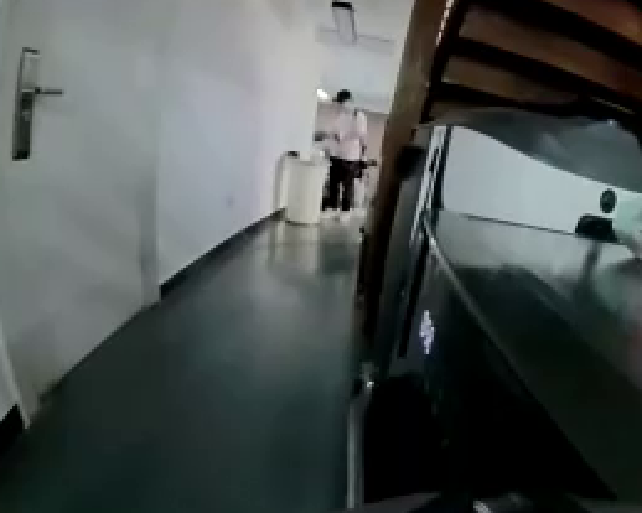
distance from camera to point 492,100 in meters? 1.71 m
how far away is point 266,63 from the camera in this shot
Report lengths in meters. 3.59 m
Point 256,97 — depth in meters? 3.56 m
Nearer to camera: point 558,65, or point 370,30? Point 558,65
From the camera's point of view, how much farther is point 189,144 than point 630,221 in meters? 2.13 m
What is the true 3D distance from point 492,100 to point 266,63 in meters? 2.51 m
